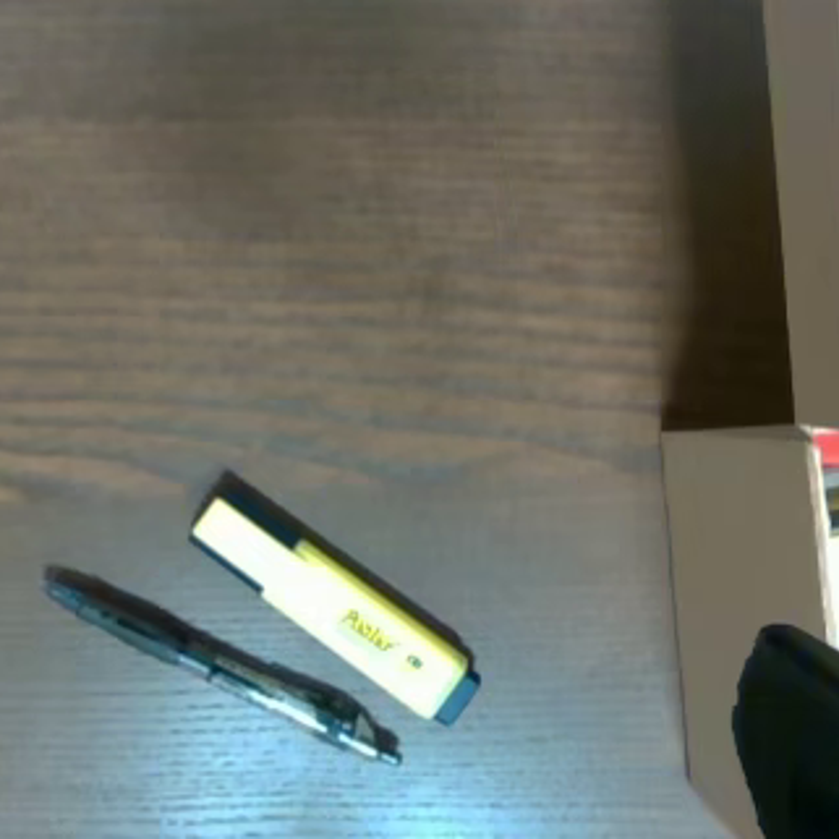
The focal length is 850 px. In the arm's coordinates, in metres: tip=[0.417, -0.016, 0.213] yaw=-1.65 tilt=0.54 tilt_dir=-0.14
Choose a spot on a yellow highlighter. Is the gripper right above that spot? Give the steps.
Yellow highlighter: pixel (249, 534)
Going straight down, the gripper lands at: (307, 512)
Offset right in the image ≈ -0.021 m
Offset up in the image ≈ -0.007 m
Image right, in the arm's axes = (cos(yaw), sin(yaw)) = (cos(-1.65), sin(-1.65)) = (-0.079, -0.997)
Image up, in the arm's axes = (-sin(yaw), cos(yaw)) = (0.997, -0.079)
Move = offset right × image right + offset up × image up = -0.021 × (-0.079, -0.997) + (-0.007) × (0.997, -0.079) = (-0.005, 0.021) m
Goal = tip + move = (0.417, -0.016) + (-0.005, 0.021) = (0.412, 0.005) m
Length of the move = √((-0.005)² + 0.021²) = 0.022 m
Lined up (within 0.02 m)? 0.022 ≥ 0.02, so no
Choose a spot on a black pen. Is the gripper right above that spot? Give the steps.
Black pen: pixel (265, 683)
Going straight down, the gripper lands at: (307, 512)
Offset right in the image ≈ -0.014 m
Offset up in the image ≈ -0.061 m
Image right, in the arm's axes = (cos(yaw), sin(yaw)) = (cos(-1.65), sin(-1.65)) = (-0.079, -0.997)
Image up, in the arm's axes = (-sin(yaw), cos(yaw)) = (0.997, -0.079)
Move = offset right × image right + offset up × image up = -0.014 × (-0.079, -0.997) + (-0.061) × (0.997, -0.079) = (-0.060, 0.019) m
Goal = tip + move = (0.417, -0.016) + (-0.060, 0.019) = (0.357, 0.003) m
Length of the move = √((-0.060)² + 0.019²) = 0.063 m
Lined up (within 0.02 m)? 0.063 ≥ 0.02, so no
